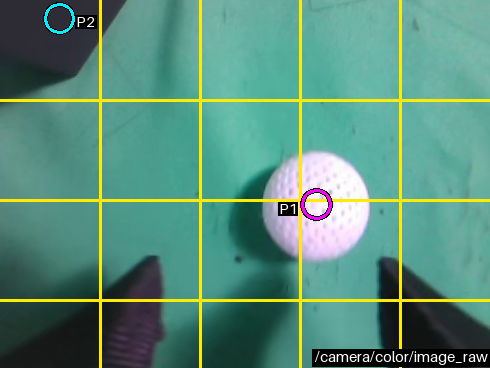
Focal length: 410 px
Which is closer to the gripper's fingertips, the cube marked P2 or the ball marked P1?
the ball
